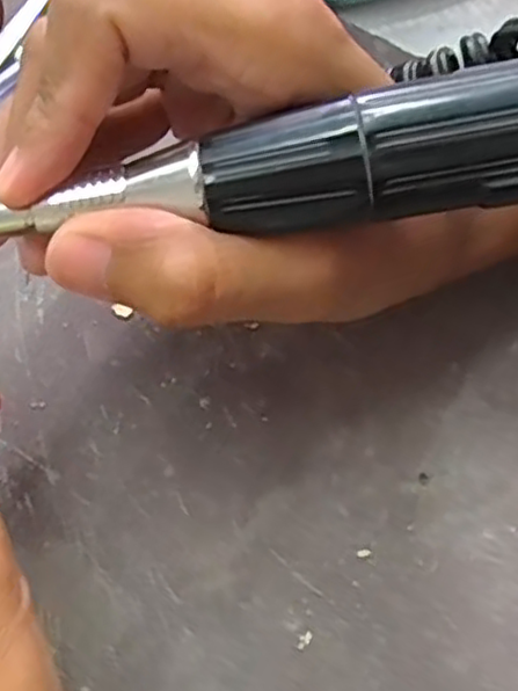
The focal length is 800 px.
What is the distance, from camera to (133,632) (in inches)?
8.12

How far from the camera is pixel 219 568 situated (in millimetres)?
214

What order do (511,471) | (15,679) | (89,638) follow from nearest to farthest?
(15,679) < (89,638) < (511,471)

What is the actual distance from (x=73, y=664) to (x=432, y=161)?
14.5cm

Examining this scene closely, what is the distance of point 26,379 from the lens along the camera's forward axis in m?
0.227

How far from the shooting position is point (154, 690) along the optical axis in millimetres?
202

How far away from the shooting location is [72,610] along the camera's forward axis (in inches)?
8.12

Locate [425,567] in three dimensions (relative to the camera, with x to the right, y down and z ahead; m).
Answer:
(0.043, 0.056, 0.219)

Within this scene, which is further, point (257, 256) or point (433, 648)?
point (433, 648)

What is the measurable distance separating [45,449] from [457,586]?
11.4cm

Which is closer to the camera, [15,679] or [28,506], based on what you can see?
[15,679]

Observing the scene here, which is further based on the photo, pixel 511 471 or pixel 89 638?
pixel 511 471

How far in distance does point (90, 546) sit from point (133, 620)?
0.021 meters

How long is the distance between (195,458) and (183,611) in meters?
0.038

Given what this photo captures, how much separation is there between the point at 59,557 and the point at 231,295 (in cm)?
9.5

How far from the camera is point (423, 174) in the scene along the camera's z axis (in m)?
0.152

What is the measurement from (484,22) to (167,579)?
232 mm

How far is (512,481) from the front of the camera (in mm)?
230

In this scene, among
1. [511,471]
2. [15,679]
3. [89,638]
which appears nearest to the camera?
[15,679]

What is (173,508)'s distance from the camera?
0.218m

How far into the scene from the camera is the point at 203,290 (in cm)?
15.3

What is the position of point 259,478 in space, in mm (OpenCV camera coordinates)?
(0, 35, 223)

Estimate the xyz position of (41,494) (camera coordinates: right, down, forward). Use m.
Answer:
(-0.058, 0.039, 0.216)
